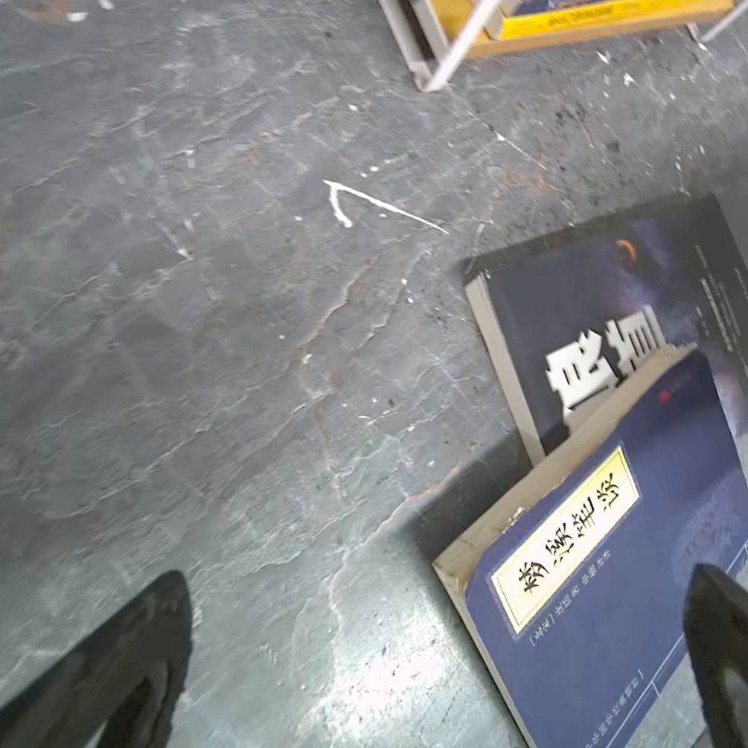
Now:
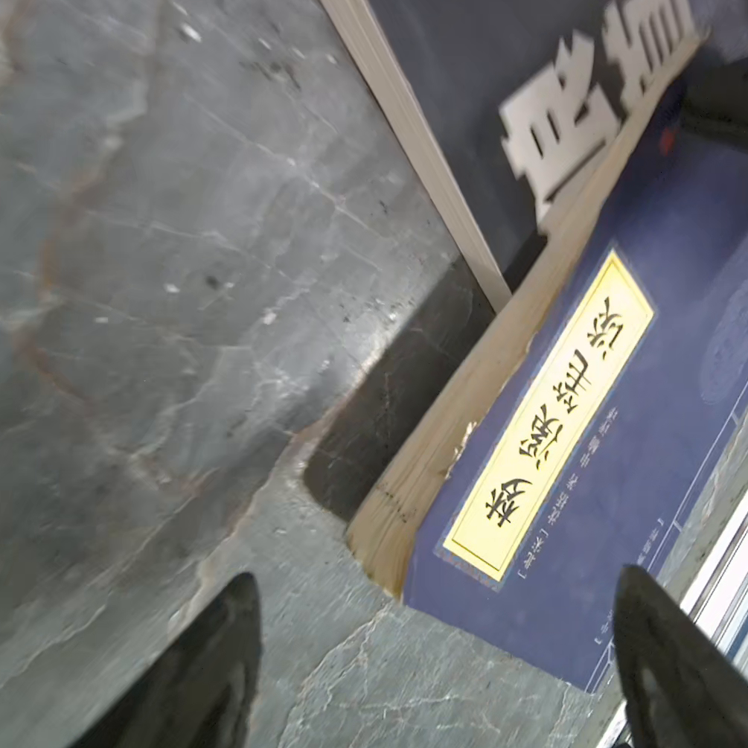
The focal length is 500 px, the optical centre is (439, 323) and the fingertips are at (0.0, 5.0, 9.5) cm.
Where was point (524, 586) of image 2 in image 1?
[533, 652]
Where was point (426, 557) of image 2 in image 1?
[481, 578]
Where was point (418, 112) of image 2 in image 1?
[505, 350]
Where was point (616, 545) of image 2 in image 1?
[601, 669]
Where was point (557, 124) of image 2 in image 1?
[578, 371]
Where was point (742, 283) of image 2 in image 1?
[705, 504]
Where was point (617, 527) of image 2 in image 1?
[603, 653]
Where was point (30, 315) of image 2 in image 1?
[321, 394]
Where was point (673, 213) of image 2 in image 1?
[662, 443]
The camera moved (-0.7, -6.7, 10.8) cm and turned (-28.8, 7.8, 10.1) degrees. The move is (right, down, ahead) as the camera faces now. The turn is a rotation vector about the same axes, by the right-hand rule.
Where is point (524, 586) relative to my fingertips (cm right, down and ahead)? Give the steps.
Same point in image 1: (533, 652)
Lens distortion: small
With the camera's turn undone = (533, 652) rotated by (28.8, -7.8, -10.1) degrees = (480, 349)
Shift in y = 349 - 586 = -237 px
Pixels from centre = 349 - 323 = 26 px
Depth = (focal length · move down - pixels from centre · move ahead) / shift = (500 · (-6.7) - 26 · 10.8) / (-237) = (-3350 - 280.8) / (-237) = -3630.8 / (-237) = 15.3 cm
Right of the camera ≈ 2.6 cm
Down from the camera ≈ 7.6 cm
Offset = (right, down, depth) - fingertips = (2.6, 7.6, 15.3) - (0.0, 5.0, 9.5) = (2.6, 2.6, 5.8) cm
Would closing now pinch that exact spot? no
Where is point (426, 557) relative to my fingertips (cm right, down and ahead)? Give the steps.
Same point in image 1: (481, 578)
Lens distortion: small
With the camera's turn undone = (481, 578) rotated by (28.8, -7.8, -10.1) degrees = (429, 304)
Shift in y = 304 - 557 = -253 px
Pixels from centre = 304 - 323 = -19 px
Depth = (focal length · move down - pixels from centre · move ahead) / shift = (500 · (-6.7) - (-19) · 10.8) / (-253) = (-3350 - (-205.2)) / (-253) = -3144.8 / (-253) = 12.4 cm
Right of the camera ≈ -0.3 cm
Down from the camera ≈ 5.5 cm
Offset = (right, down, depth) - fingertips = (-0.3, 5.5, 12.4) - (0.0, 5.0, 9.5) = (-0.3, 0.5, 2.9) cm
Would closing now pinch that exact spot? no
